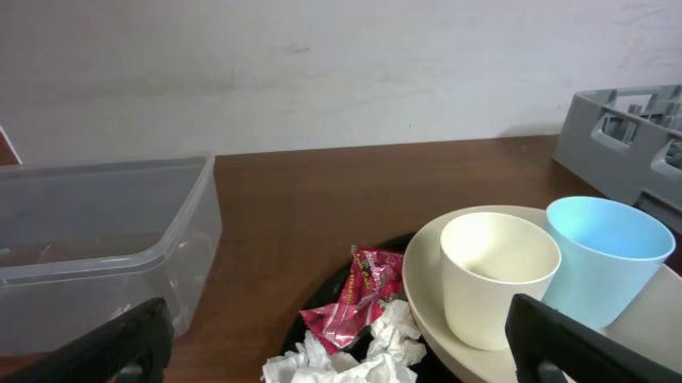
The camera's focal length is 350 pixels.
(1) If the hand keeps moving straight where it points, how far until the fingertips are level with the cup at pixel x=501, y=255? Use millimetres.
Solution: 147 millimetres
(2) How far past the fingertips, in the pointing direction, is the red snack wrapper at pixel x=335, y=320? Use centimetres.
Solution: 12.9 centimetres
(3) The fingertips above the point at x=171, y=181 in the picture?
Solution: No
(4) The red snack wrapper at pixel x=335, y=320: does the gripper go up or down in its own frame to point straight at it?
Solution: Down
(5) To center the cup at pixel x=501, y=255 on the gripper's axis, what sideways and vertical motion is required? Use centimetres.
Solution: Right by 12.4 centimetres; down by 8.9 centimetres
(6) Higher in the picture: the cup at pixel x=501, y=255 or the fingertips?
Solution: The cup at pixel x=501, y=255
